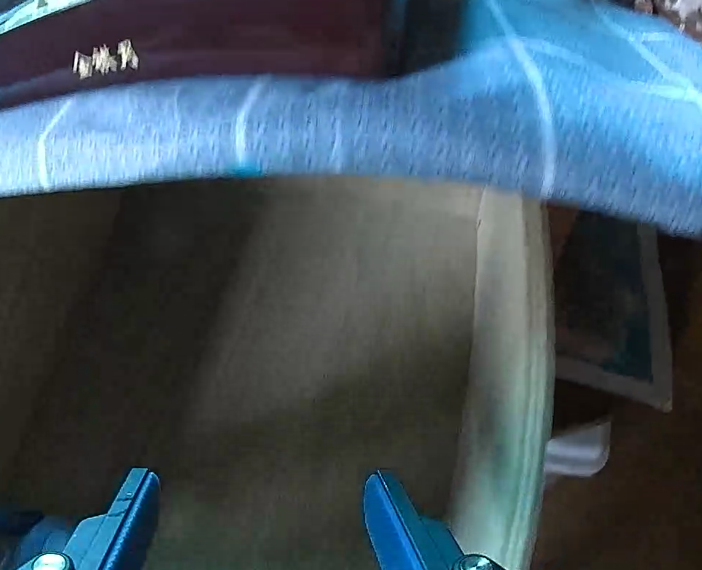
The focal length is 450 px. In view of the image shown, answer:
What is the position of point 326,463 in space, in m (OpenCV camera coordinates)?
(-0.015, 0.122, 0.290)

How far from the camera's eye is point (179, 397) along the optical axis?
31.3cm

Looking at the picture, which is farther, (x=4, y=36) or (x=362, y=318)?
(x=362, y=318)

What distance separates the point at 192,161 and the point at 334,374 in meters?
0.203

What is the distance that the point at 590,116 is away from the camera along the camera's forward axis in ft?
0.475

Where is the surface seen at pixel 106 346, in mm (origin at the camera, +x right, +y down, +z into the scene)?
(-208, 49, 338)

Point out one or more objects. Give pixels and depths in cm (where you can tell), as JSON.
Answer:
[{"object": "dark red tray", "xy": [192, 33], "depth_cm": 16.0}, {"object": "blue chequered cloth", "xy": [520, 120], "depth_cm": 14.5}, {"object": "drawer", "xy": [505, 397]}]

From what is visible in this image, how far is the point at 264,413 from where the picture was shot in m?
0.305

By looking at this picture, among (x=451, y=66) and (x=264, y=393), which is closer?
(x=451, y=66)

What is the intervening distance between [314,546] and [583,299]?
41.6 cm

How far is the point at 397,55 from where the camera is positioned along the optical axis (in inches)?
6.41

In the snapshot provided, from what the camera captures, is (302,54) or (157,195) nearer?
(302,54)

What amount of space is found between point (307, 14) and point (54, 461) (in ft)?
1.177

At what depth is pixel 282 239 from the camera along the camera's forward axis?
15.44 inches

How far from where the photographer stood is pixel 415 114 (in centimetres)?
15.1

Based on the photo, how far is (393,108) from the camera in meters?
0.153

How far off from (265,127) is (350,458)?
226mm

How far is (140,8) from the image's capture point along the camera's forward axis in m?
0.151
